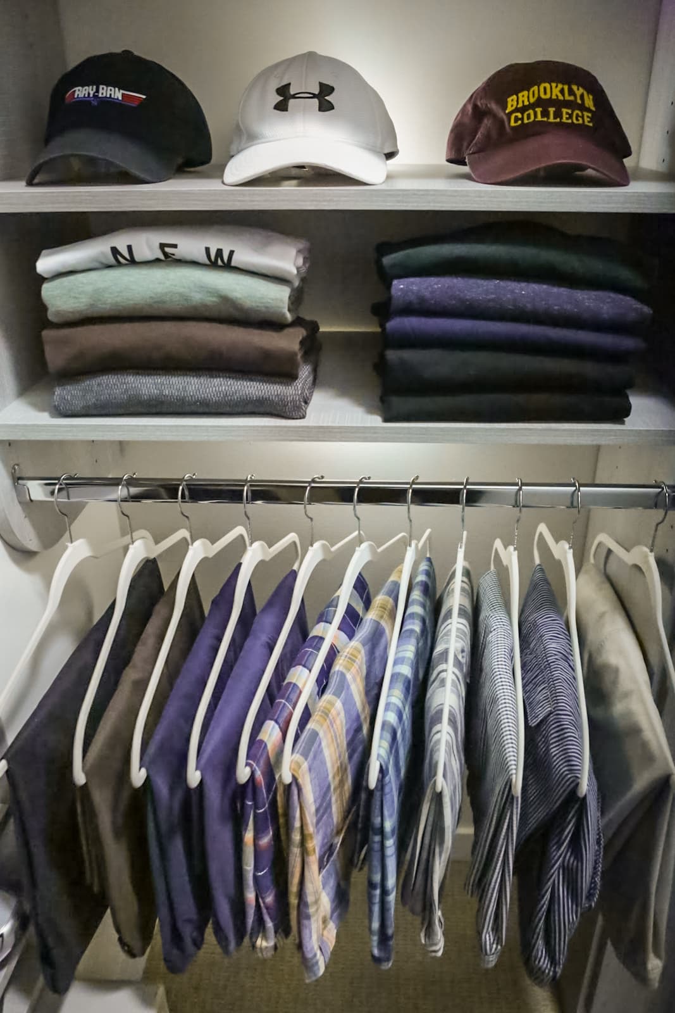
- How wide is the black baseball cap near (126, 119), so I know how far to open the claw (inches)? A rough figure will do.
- Around 7 inches.
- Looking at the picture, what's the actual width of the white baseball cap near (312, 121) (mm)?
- Around 159 millimetres.
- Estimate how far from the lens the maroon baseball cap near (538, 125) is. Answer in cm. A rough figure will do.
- Around 105 centimetres.
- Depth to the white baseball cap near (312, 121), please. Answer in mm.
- Around 1062 millimetres.
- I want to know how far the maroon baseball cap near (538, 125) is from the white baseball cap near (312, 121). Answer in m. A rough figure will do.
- Around 0.23 metres.
